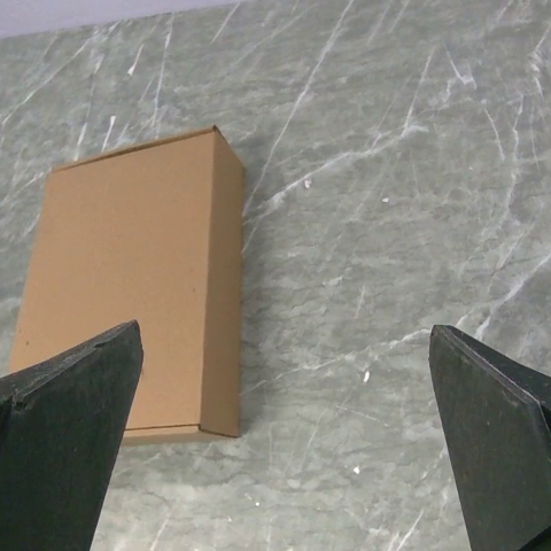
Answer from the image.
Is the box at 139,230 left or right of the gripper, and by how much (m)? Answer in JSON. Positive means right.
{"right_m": -0.136}

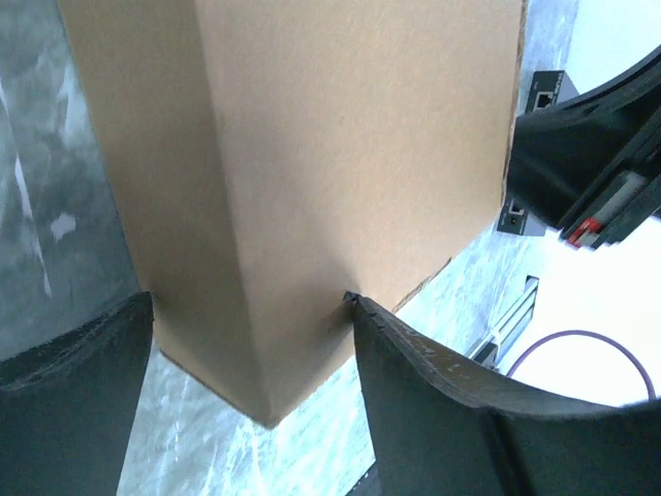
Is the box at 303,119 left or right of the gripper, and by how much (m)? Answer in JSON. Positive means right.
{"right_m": 0.014}

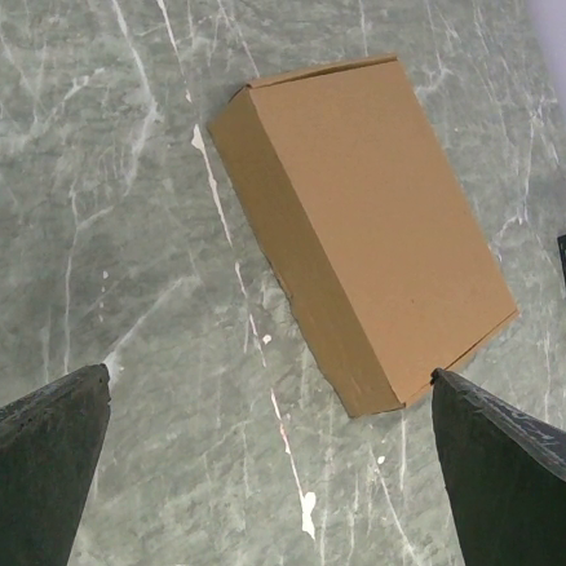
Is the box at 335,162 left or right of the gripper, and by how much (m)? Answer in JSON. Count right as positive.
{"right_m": 0.037}

